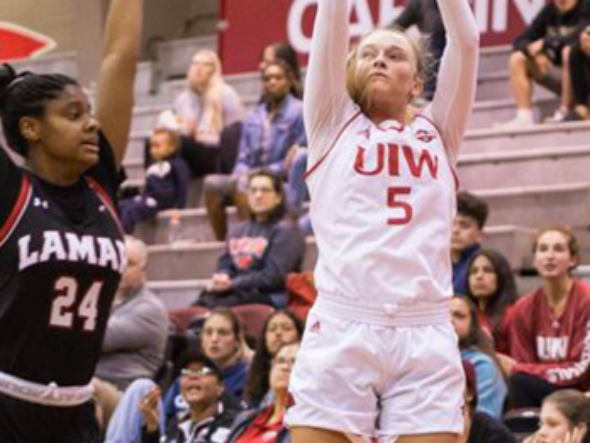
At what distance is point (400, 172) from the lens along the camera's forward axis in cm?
484

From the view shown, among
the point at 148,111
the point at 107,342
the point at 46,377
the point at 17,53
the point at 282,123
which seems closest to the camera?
the point at 46,377

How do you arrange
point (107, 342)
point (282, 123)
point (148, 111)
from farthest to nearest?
point (148, 111) > point (282, 123) > point (107, 342)

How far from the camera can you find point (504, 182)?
41.2 feet

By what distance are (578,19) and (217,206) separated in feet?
9.73

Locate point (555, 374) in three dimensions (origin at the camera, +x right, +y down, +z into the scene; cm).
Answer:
(119, 70, 876)

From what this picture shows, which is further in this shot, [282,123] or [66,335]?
[282,123]

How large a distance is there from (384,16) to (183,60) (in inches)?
84.5

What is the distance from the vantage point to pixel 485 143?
1305 cm

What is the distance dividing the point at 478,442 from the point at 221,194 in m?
4.58

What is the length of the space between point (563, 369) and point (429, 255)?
161 inches

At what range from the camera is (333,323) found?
479cm

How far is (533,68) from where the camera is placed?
43.8 feet

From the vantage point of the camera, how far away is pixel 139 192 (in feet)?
44.5

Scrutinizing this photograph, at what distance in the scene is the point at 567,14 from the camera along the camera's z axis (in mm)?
13374

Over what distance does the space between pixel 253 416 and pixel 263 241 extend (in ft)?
7.54

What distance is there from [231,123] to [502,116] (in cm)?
199

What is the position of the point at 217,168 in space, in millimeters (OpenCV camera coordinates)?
(-547, -373, 13610)

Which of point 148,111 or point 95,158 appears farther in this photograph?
point 148,111

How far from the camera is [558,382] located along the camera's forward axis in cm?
876

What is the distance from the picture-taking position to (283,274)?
36.0 ft

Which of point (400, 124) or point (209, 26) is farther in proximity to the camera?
point (209, 26)

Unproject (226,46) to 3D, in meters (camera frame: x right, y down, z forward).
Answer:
(-0.62, -1.58, 17.34)
